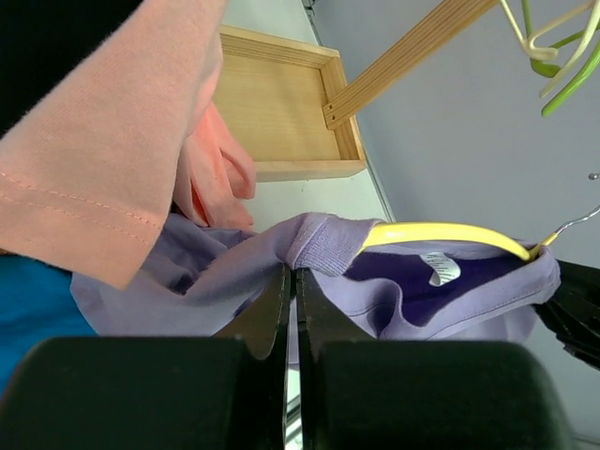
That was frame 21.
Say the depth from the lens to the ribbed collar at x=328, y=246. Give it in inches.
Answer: about 5.7 inches
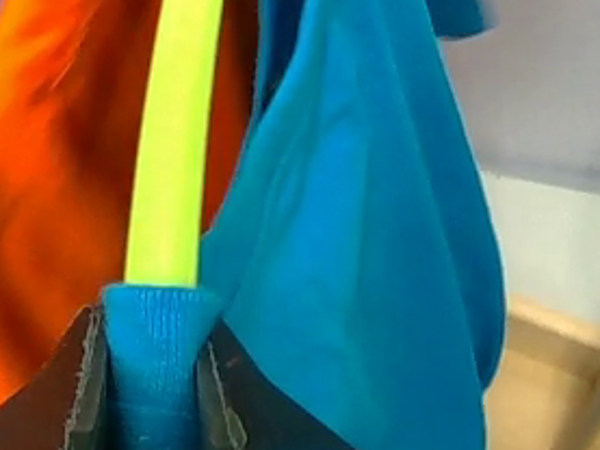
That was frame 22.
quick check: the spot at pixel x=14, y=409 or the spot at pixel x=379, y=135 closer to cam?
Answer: the spot at pixel x=14, y=409
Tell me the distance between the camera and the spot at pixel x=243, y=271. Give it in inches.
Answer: about 7.4 inches
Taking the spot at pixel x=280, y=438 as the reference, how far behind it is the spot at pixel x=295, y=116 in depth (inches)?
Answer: about 4.7 inches
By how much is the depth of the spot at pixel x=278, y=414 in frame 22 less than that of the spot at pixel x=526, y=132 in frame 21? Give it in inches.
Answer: 18.9 inches
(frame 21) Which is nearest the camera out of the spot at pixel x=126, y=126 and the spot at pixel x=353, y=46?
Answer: the spot at pixel x=126, y=126
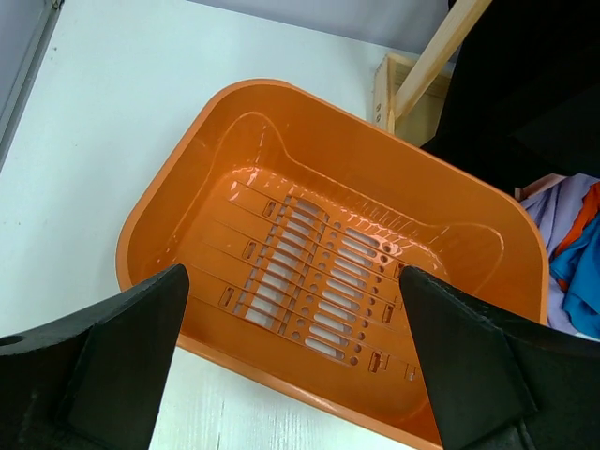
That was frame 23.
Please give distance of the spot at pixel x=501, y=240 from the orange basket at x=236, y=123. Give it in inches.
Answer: about 13.1 inches
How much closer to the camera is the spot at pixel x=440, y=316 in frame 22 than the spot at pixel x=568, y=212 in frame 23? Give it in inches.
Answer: 10.4 inches
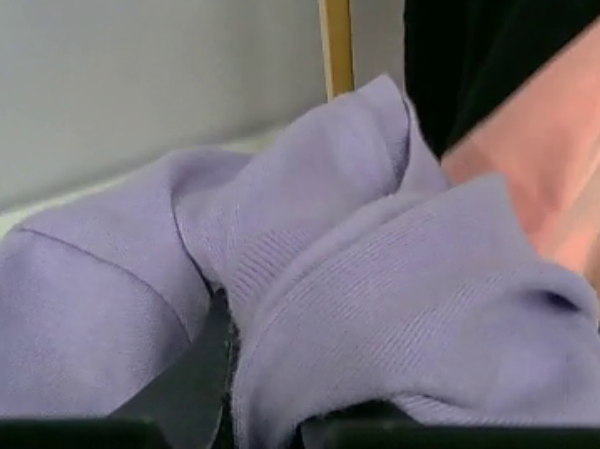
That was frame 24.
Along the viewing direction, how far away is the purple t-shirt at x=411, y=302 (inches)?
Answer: about 4.2 inches
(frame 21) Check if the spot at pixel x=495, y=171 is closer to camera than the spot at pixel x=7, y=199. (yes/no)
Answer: no
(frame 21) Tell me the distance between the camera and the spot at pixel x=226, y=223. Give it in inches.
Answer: about 19.3 inches
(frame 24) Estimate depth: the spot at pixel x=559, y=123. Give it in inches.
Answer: about 10.0 inches
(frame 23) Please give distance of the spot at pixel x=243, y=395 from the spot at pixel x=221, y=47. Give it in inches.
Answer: about 20.6 inches
